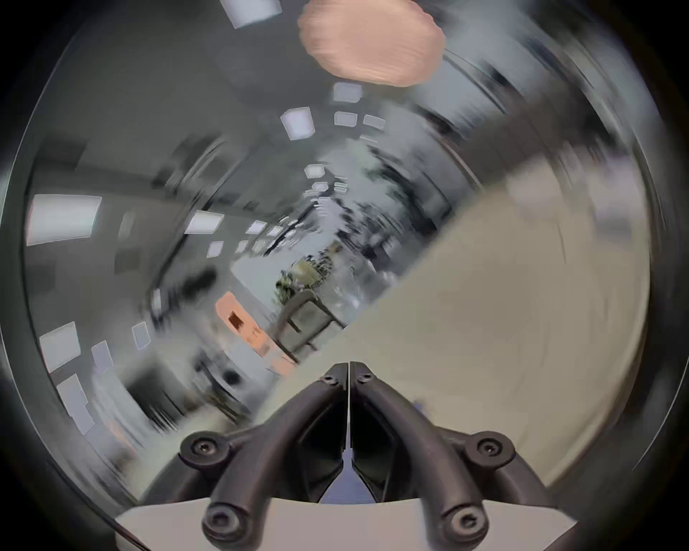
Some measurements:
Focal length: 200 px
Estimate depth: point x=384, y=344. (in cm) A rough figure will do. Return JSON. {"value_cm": 80}
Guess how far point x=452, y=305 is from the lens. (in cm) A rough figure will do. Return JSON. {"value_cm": 73}
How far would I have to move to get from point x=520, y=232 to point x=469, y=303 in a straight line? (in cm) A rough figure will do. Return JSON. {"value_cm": 52}
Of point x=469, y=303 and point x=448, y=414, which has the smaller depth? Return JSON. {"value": "point x=448, y=414"}
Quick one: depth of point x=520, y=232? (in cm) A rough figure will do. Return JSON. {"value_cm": 75}
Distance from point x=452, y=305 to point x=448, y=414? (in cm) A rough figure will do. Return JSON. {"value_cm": 46}
